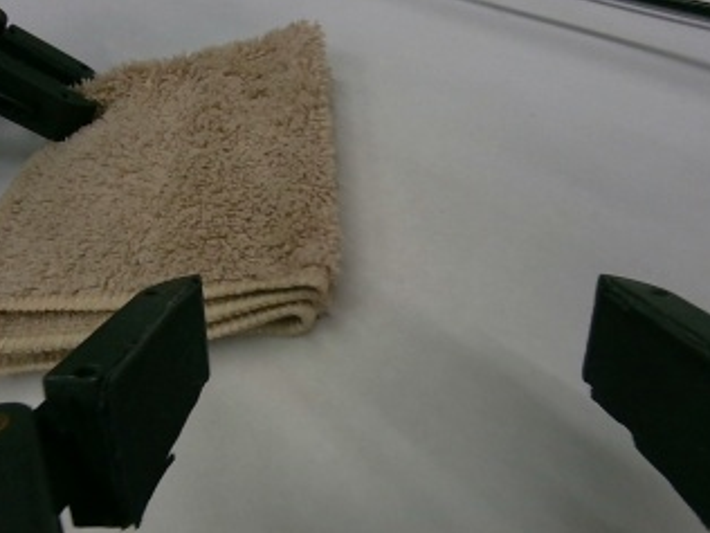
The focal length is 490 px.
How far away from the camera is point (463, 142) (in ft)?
0.575

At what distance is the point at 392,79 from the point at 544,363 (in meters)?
0.129

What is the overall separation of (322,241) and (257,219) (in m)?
0.024

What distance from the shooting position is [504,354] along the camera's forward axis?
0.134 metres

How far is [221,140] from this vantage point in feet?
0.581

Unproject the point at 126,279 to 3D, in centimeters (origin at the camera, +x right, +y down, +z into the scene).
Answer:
(-7.1, 0.4, 15.0)

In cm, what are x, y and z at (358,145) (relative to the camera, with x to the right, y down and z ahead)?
(0.1, -4.6, 18.5)

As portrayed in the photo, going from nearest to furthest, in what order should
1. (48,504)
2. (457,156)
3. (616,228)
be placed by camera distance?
1. (48,504)
2. (616,228)
3. (457,156)

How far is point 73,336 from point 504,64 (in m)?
0.181

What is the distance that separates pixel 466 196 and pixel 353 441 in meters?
0.086

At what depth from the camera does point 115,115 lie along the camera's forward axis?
198 mm

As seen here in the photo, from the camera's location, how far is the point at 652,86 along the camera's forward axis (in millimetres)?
173

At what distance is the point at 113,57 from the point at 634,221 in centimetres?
25.1

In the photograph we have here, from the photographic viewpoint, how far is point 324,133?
17.0cm

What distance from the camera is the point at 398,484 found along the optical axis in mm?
122

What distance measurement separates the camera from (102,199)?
171 mm

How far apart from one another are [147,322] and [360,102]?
14.7 cm

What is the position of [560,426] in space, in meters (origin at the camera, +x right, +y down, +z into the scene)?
(0.051, 0.040, 0.122)

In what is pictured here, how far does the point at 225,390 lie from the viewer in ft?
0.471

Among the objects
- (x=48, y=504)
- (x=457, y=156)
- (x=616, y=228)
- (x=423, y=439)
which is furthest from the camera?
(x=457, y=156)

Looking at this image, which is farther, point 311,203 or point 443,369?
point 311,203

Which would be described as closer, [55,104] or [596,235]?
[596,235]

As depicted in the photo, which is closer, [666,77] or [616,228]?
[616,228]
